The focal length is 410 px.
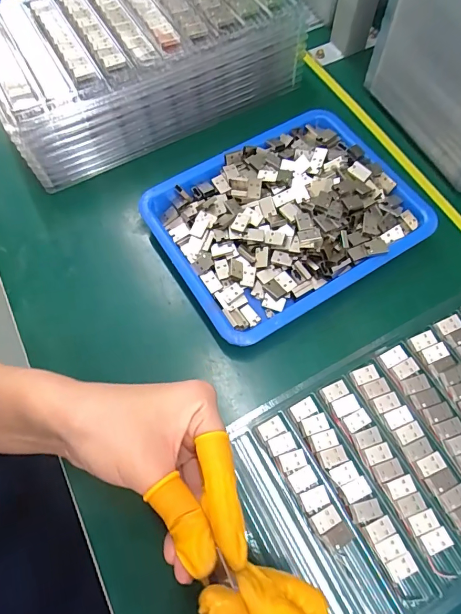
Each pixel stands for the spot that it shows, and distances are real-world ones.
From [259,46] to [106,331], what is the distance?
0.982ft

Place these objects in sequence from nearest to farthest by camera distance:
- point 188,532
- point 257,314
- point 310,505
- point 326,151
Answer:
point 188,532 → point 310,505 → point 257,314 → point 326,151

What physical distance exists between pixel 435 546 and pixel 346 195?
0.267 metres

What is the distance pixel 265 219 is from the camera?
357 millimetres

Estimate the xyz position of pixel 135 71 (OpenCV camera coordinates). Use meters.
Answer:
(-0.084, -0.207, 0.357)

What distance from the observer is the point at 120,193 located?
16.03 inches

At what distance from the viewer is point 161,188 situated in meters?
0.370

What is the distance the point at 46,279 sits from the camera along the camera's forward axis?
36.2 centimetres

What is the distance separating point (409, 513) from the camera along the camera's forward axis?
275 mm

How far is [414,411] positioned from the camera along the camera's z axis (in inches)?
11.90

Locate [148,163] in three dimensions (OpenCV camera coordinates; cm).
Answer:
(-8.4, -14.7, 41.8)

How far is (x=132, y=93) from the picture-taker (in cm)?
35.9

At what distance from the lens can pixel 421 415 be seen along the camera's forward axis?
0.990ft

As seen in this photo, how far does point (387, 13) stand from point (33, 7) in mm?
342

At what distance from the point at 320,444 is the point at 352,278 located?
132 mm

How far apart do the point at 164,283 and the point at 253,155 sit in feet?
0.482

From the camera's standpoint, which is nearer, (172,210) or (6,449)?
(6,449)

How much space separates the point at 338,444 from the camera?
0.295 m

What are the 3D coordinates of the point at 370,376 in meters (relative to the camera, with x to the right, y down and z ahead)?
(0.108, 0.053, 0.315)

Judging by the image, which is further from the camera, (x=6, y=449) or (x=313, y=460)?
(x=313, y=460)

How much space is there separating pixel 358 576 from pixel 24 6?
569 mm

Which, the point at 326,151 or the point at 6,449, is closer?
the point at 6,449

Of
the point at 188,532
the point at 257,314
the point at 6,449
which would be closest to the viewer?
the point at 188,532
